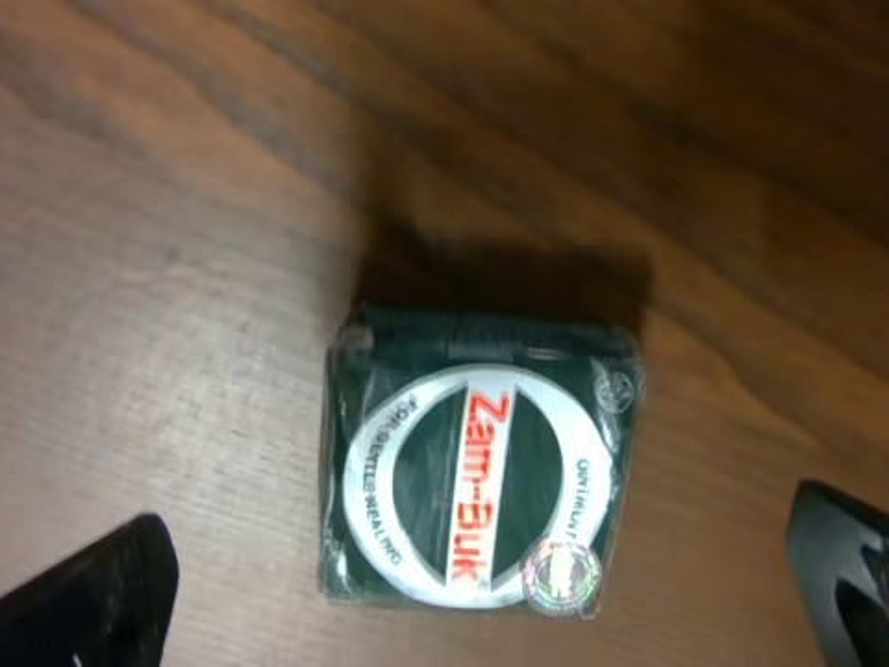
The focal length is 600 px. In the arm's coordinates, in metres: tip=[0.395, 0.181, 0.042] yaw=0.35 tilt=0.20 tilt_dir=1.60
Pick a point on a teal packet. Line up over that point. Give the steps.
Teal packet: at (482, 404)
Going straight down, the gripper lands at: (455, 478)
Offset right in the image ≈ 0.005 m
Offset up in the image ≈ 0.015 m
Image right, in the arm's axes = (cos(yaw), sin(yaw)) = (cos(0.35), sin(0.35)) = (0.939, 0.343)
Image up, in the arm's axes = (-sin(yaw), cos(yaw)) = (-0.343, 0.939)
Move = offset right × image right + offset up × image up = 0.005 × (0.939, 0.343) + 0.015 × (-0.343, 0.939) = (0.000, 0.016) m
Goal = tip + move = (0.395, 0.181) + (0.000, 0.016) = (0.395, 0.197) m
Length of the move = √(0.000² + 0.016²) = 0.016 m
Lined up before moving (within 0.02 m)? 0.016 < 0.02, so yes
